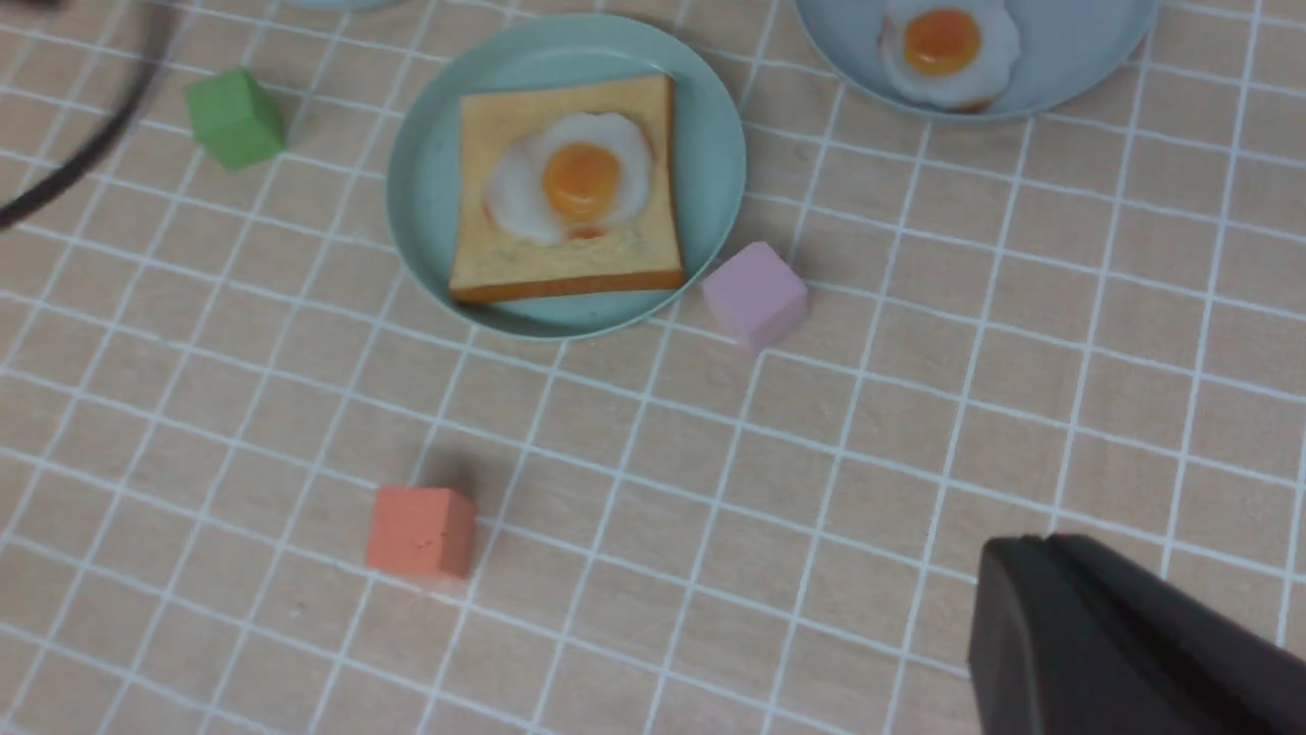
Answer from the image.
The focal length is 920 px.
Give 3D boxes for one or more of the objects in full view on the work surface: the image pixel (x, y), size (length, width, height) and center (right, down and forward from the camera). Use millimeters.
orange cube: [424, 532]; [39, 37, 35]; [-102, 77, 423] mm
purple cube: [754, 296]; [38, 38, 34]; [49, -29, 437] mm
green cube: [238, 123]; [38, 36, 35]; [-223, -133, 512] mm
light green plate: [422, 193]; [182, 177, 15]; [-46, -100, 485] mm

